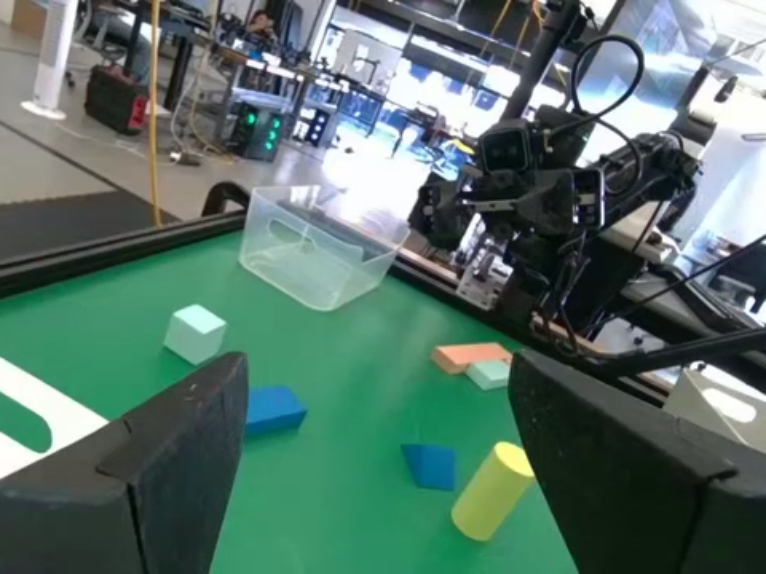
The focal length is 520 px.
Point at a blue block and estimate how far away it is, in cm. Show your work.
Location: (428, 459)
Opposite edges: (427, 487), (429, 446)
Apparent span = sqrt((429 - 427)^2 + (487 - 446)^2) = 41 px
True span ≈ 2.8 cm
Depth = focal length * true span / apparent span = 520 * 2.8 / 41 = 35.5 cm
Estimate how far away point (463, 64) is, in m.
4.263
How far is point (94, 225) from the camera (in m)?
2.497
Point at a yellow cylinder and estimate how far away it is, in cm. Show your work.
Location: (503, 479)
Opposite edges: (472, 476), (513, 506)
Apparent span = sqrt((513 - 472)^2 + (506 - 476)^2) = 51 px
True span ≈ 3.0 cm
Depth = focal length * true span / apparent span = 520 * 3.0 / 51 = 30.6 cm
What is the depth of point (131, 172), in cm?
331.5
